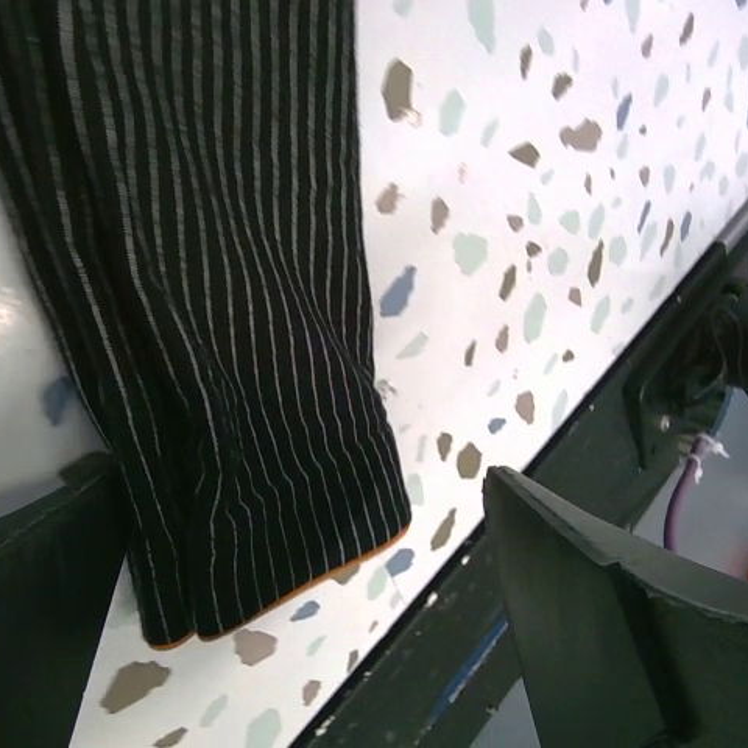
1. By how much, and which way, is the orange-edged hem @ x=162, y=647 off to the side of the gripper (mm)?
Roughly 37 millimeters to the left.
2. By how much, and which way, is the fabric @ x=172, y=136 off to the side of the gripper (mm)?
Roughly 28 millimeters to the left.
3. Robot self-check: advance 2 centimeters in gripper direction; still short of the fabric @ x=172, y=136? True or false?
True
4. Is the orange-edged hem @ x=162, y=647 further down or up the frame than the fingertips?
In the frame, the orange-edged hem @ x=162, y=647 appears further down.
